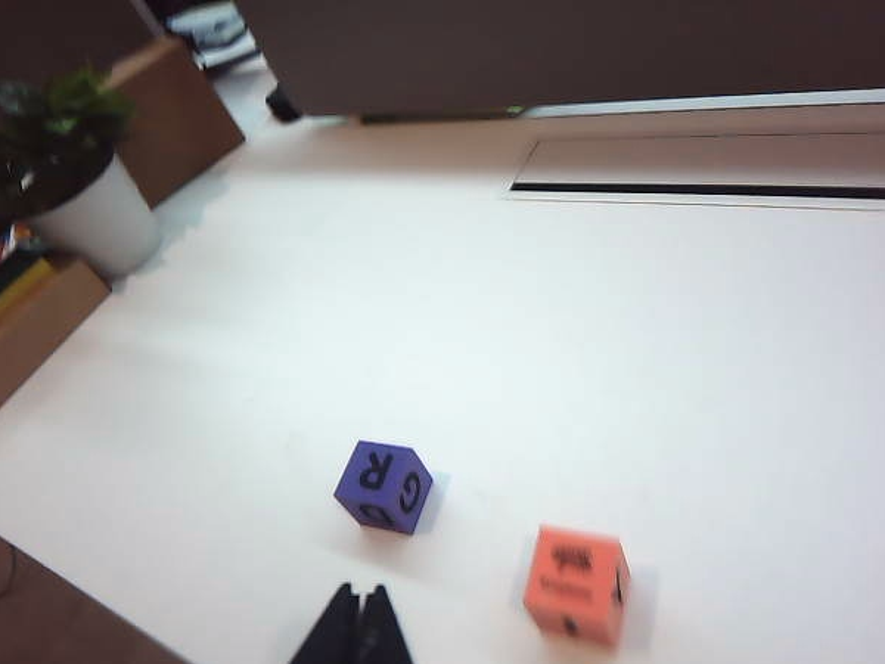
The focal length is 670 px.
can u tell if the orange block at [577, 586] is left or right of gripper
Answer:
Right
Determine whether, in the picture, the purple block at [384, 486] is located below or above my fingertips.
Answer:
Above
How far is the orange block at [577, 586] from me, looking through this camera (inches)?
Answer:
~15.9 inches
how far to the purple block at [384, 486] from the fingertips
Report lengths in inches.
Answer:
~16.0 inches
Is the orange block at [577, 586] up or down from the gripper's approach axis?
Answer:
Down
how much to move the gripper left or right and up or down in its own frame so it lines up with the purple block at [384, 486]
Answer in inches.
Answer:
Left: 1.2 inches; down: 10.4 inches
